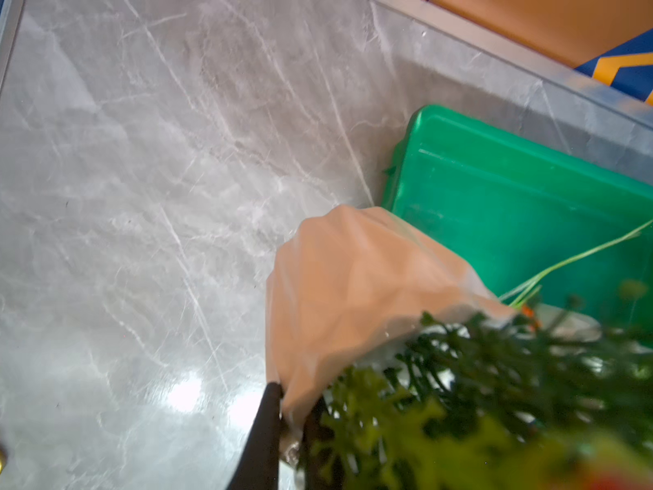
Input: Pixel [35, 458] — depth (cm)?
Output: About 23.8 centimetres.
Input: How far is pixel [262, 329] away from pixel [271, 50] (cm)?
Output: About 26.5 centimetres.
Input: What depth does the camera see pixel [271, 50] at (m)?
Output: About 0.268 metres.
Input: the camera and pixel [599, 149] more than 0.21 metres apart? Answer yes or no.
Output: Yes.
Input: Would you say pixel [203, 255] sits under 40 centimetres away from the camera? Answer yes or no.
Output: Yes.
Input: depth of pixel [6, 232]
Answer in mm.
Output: About 222 millimetres.
